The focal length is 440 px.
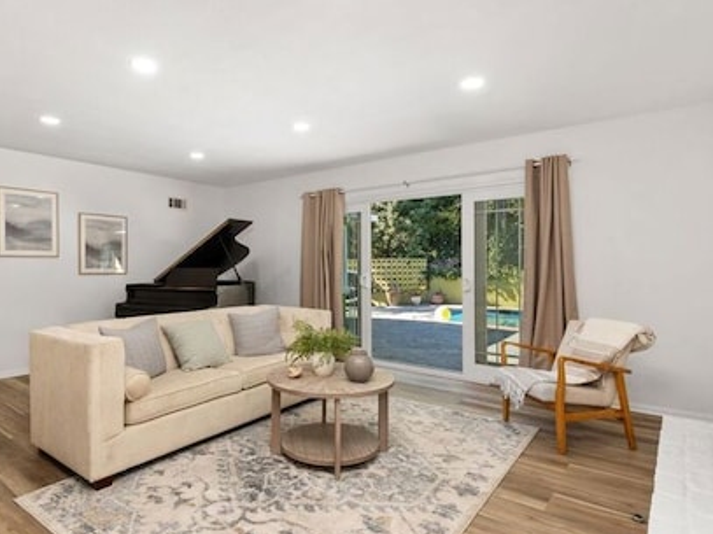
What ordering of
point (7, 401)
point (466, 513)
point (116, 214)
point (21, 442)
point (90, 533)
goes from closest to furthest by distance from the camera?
point (90, 533), point (466, 513), point (21, 442), point (7, 401), point (116, 214)

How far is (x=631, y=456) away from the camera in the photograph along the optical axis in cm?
303

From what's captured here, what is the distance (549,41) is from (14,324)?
541cm

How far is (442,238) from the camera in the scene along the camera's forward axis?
7.21 metres

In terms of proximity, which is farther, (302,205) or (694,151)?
(302,205)

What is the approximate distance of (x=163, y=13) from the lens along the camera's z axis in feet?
6.65

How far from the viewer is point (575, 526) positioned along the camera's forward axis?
2203mm

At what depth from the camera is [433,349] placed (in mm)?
6233

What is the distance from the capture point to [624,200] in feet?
13.2

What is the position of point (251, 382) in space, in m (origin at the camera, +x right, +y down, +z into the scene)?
(-0.80, 0.86, 3.24)

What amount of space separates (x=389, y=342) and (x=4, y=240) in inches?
188

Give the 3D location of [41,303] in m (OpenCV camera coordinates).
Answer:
(-3.56, 0.41, 4.59)

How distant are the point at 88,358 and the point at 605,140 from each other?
14.2 feet

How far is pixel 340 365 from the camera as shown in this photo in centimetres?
334

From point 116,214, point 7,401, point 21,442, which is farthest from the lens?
point 116,214

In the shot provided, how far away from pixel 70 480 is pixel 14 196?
137 inches

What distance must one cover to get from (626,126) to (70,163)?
18.6 ft

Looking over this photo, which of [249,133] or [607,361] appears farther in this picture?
[249,133]

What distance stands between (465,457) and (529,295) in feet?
6.34

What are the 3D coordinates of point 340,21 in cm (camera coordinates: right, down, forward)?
(-9, -124, 221)

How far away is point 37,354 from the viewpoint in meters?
2.57

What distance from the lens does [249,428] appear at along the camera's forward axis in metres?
3.23
